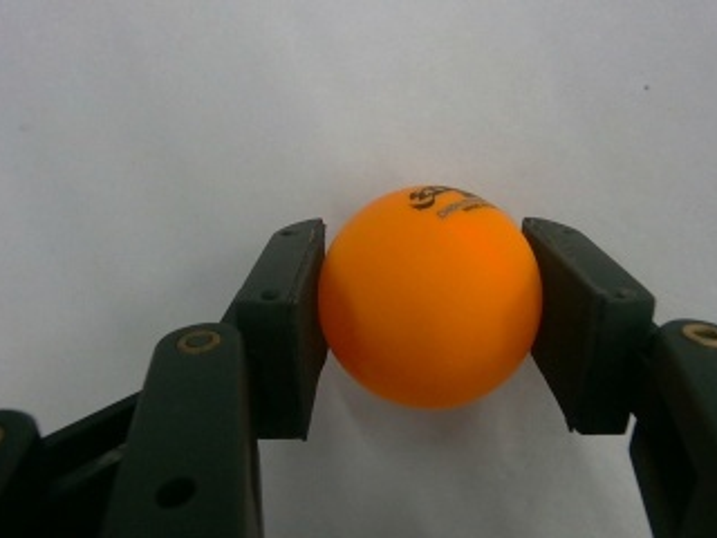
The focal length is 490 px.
teleop here, will the orange ping-pong ball fit between the pads at 26mm open?
No

Would you say the orange ping-pong ball or the white table sheet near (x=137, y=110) is farther from the camera?
I'd go with the white table sheet.

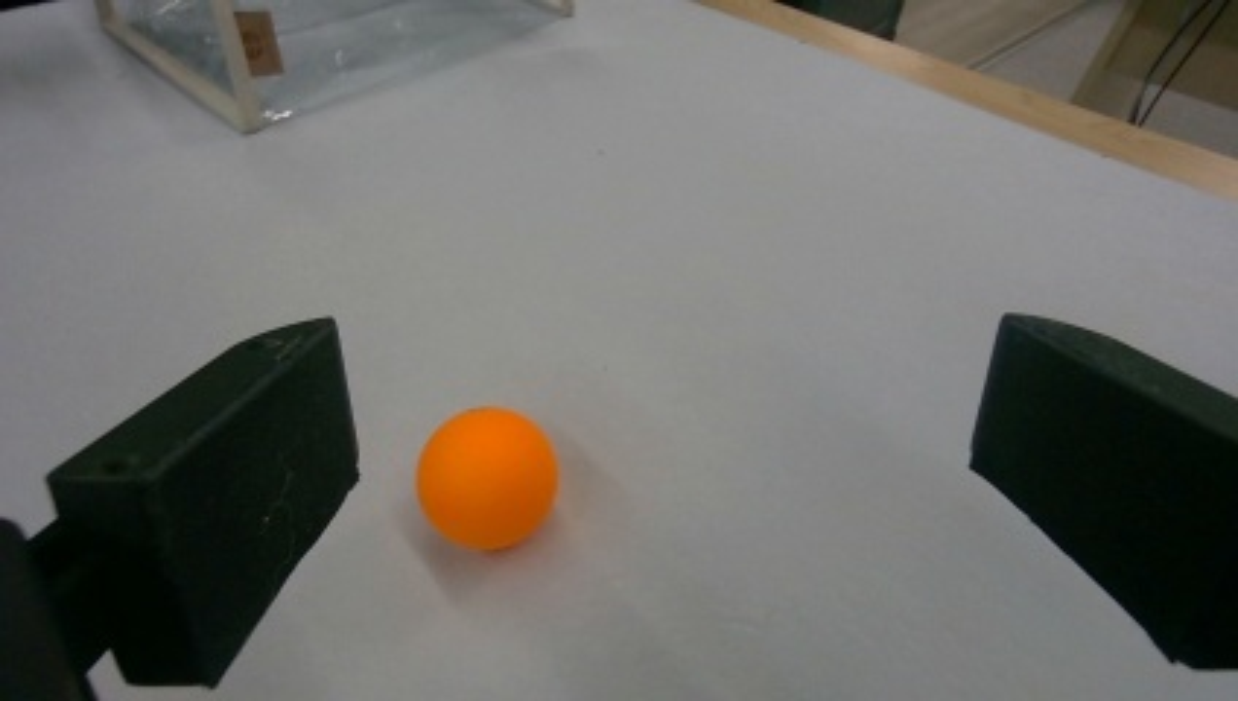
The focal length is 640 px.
teleop here, will the ball fit between the pads at 20mm open?
No

